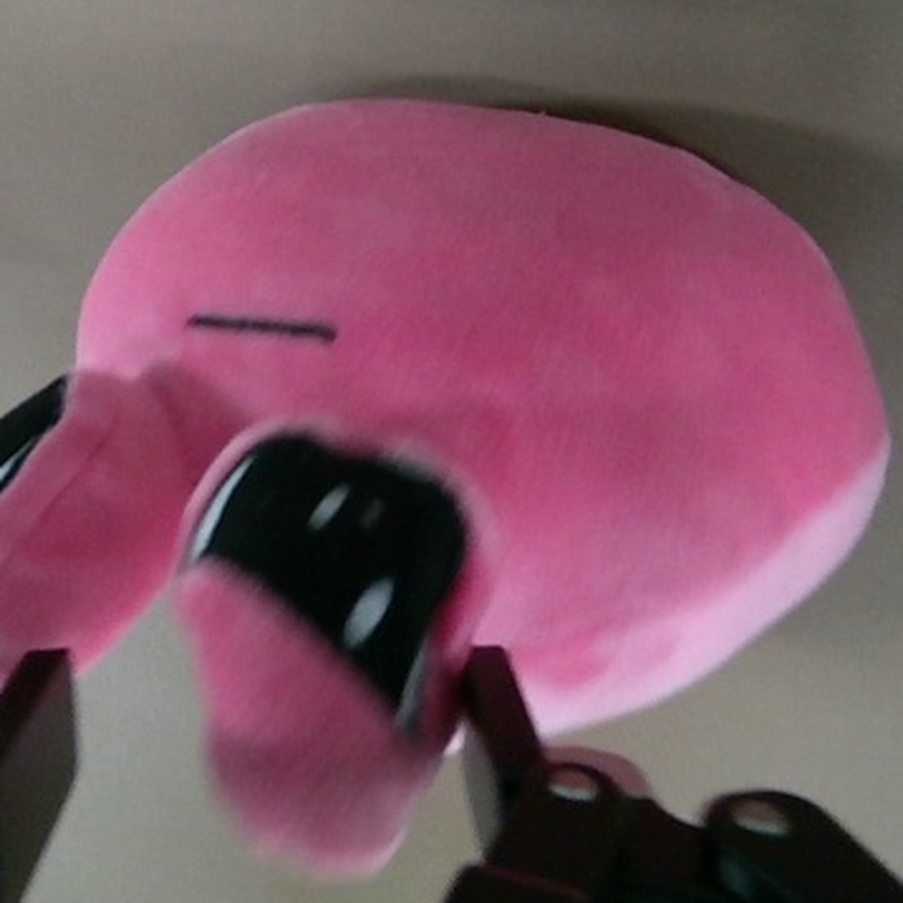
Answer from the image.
From the wrist camera view, is the toy at (437,379) on the gripper's left side?
Answer: No.
What vertical correction in the tool frame aligns the tool tip with the toy at (437,379) in centimetres? Roughly is fine.
Answer: 5 cm up.
